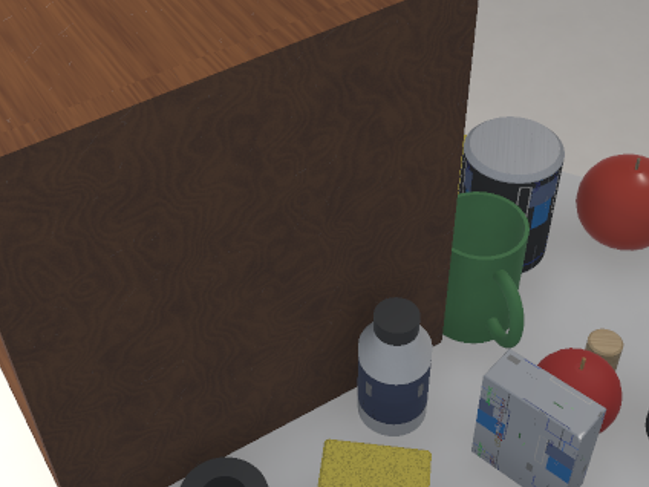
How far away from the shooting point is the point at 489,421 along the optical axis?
665mm

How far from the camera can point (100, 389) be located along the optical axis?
58.0cm

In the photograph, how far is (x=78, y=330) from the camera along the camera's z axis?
1.766 ft

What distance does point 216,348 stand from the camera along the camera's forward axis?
617 millimetres

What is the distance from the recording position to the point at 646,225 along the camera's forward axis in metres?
0.784

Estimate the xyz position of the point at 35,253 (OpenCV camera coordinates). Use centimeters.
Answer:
(-14.2, 0.5, 48.7)

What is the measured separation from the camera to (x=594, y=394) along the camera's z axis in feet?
2.204

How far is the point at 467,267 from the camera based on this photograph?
70.8 cm

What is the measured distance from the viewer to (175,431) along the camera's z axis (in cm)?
64.9

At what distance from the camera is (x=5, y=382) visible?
2.450ft
